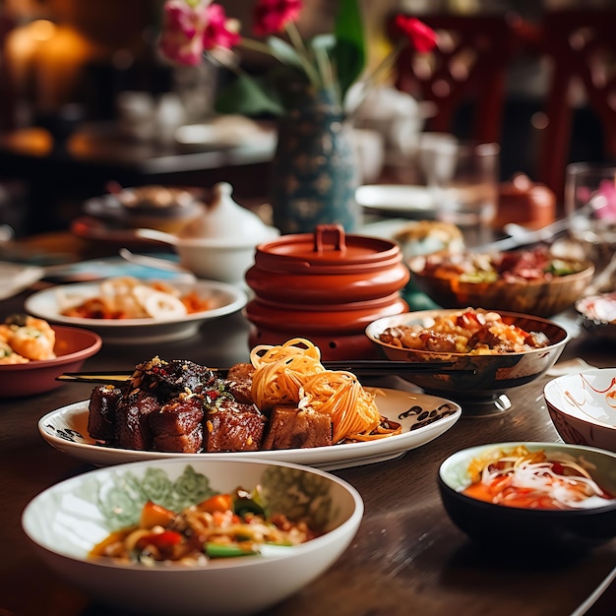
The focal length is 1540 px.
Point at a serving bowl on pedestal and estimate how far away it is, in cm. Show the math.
Location: (474, 368)
Opposite edges: (366, 335), (551, 366)
Size in pixels = sqrt((551 - 366)^2 + (366 - 335)^2) = 188 px
True size ≈ 14.1 cm
Distance = focal length * true size / size in pixels = 1540 * 14.1 / 188 = 115.5 cm
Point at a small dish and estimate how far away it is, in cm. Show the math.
Location: (345, 456)
Opposite edges: (47, 441), (458, 417)
Size in pixels = sqrt((458 - 47)^2 + (441 - 417)^2) = 412 px
True size ≈ 28.4 cm
Distance = focal length * true size / size in pixels = 1540 * 28.4 / 412 = 106.2 cm
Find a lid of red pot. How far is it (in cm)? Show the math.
Location: (326, 252)
Opposite edges: (255, 254), (400, 252)
Size in pixels = sqrt((400 - 255)^2 + (254 - 252)^2) = 145 px
True size ≈ 12.3 cm
Distance = focal length * true size / size in pixels = 1540 * 12.3 / 145 = 130.6 cm
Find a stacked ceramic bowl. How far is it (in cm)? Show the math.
Location: (324, 289)
Opposite edges: (247, 305), (408, 277)
Size in pixels = sqrt((408 - 247)^2 + (305 - 277)^2) = 163 px
True size ≈ 13.6 cm
Distance = focal length * true size / size in pixels = 1540 * 13.6 / 163 = 128.5 cm
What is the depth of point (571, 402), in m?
1.122
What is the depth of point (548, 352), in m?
1.158
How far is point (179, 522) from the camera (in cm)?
91.5
